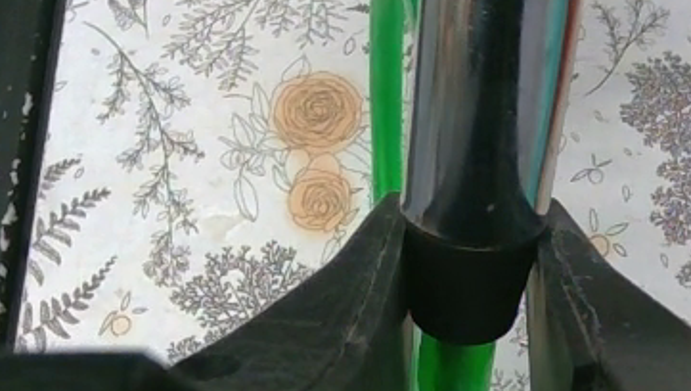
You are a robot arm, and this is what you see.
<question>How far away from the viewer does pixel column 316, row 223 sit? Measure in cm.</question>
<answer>It's about 35.1 centimeters away.</answer>
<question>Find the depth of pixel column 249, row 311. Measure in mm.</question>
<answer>340 millimeters, roughly.</answer>
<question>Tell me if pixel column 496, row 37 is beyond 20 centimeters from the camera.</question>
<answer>No</answer>
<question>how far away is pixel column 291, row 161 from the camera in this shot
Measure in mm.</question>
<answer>About 362 millimeters.</answer>
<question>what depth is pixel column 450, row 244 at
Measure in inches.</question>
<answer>Close to 4.5 inches.</answer>
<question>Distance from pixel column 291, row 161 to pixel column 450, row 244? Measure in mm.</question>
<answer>~250 millimeters</answer>
